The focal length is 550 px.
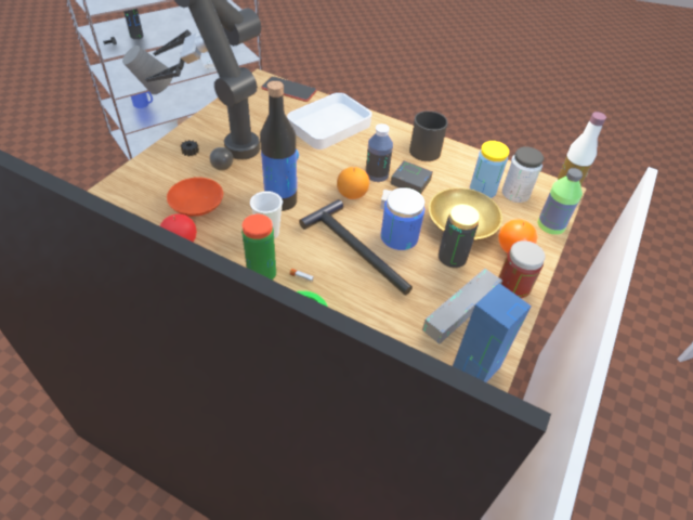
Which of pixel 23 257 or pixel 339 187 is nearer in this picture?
pixel 23 257

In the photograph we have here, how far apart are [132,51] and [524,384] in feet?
5.088

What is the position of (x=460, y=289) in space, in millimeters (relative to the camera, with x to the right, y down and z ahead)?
(230, 60, 1092)

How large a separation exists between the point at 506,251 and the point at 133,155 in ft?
6.257

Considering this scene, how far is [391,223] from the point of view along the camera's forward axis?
3.786 ft

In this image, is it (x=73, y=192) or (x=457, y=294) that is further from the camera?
(x=457, y=294)

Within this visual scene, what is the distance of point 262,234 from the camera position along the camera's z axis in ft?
3.341

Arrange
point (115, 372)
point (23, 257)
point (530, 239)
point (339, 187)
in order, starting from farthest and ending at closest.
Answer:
point (339, 187), point (530, 239), point (115, 372), point (23, 257)

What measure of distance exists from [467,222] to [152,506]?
1.164 metres

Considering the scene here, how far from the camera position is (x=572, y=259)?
7.306 feet

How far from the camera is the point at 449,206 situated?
1.302 metres

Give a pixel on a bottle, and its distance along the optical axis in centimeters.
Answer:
(379, 155), 129.8 centimeters

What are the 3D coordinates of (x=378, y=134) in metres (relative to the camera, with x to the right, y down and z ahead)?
(0.076, -0.292, 1.276)

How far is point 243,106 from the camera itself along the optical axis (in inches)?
51.04

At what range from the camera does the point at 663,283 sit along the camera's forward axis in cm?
216.4

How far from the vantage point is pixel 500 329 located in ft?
2.820

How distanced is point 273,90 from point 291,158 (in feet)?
0.522

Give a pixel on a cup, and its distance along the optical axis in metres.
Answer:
(145, 68), 1.437 metres

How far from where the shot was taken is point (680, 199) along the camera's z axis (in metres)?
2.521

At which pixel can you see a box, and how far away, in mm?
(412,177), 1335 mm
